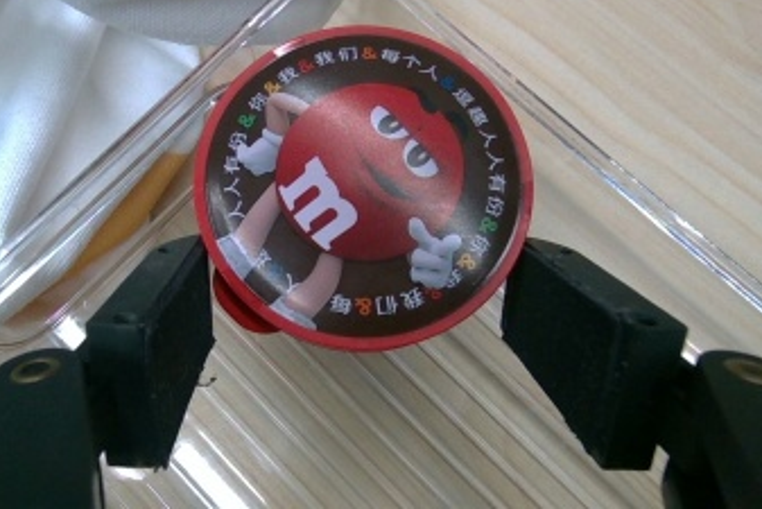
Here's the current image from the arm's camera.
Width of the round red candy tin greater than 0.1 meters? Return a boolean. false
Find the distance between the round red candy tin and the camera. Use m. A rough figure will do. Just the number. 0.08
